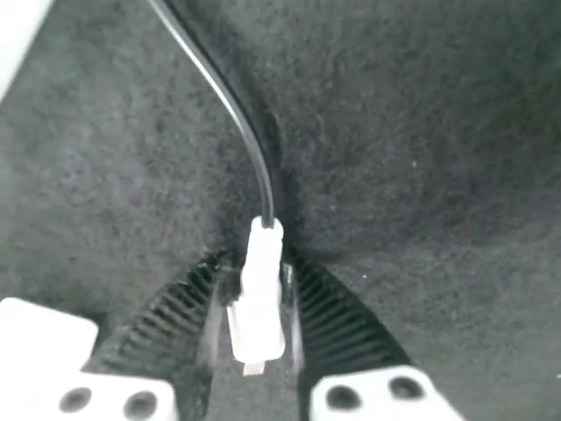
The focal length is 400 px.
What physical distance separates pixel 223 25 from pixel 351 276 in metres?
0.078

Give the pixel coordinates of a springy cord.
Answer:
[234, 109]

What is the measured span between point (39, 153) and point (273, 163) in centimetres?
5.7

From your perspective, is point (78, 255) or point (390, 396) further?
point (78, 255)

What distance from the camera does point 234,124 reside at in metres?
0.094

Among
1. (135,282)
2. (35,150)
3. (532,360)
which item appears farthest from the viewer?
(532,360)

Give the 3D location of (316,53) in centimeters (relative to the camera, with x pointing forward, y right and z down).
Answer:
(8.5, 0.9, -3.3)

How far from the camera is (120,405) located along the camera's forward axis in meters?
0.073

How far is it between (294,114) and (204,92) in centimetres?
2.1

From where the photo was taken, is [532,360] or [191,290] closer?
[191,290]

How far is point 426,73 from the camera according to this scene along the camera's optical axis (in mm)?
88

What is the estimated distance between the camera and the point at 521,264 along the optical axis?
118mm

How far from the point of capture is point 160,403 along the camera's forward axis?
7.4cm

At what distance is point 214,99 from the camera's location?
9.1 centimetres

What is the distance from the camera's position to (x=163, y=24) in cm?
8.2

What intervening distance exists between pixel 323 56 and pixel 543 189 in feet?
0.224

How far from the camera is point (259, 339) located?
0.117 metres

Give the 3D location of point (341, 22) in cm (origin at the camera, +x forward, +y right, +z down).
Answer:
(8.2, 1.4, -3.8)
